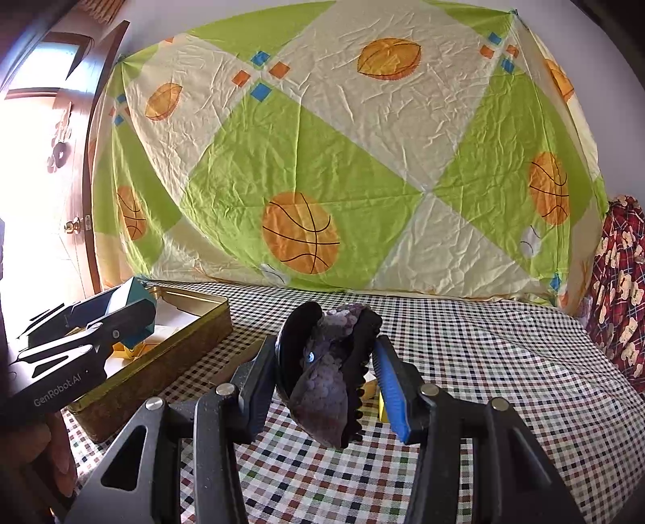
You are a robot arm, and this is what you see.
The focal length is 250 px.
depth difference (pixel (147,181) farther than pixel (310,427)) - 41.0 cm
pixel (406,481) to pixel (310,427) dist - 11.8 cm
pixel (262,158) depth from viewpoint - 43.2 cm
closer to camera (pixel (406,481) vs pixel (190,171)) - pixel (406,481)
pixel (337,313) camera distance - 11.6 cm
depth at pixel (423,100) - 35.2 cm
